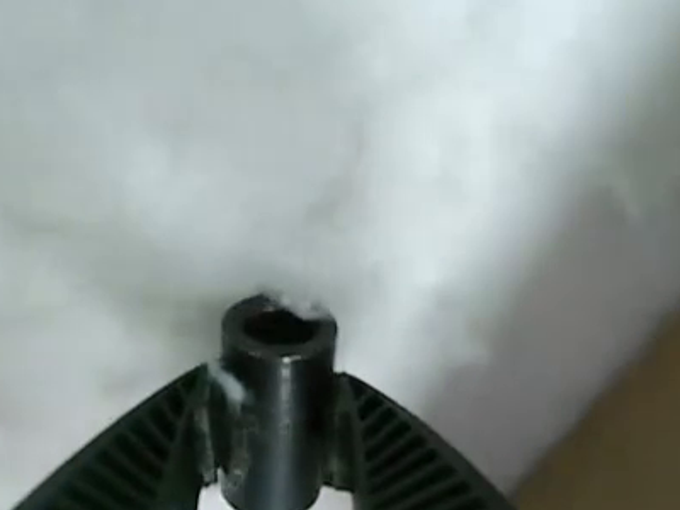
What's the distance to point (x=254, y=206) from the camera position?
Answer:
Close to 9.7 centimeters.
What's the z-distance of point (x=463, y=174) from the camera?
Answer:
Looks like 9.4 centimeters.
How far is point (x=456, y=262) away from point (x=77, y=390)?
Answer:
About 6.0 centimeters.
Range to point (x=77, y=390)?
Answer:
Close to 11.4 centimeters.
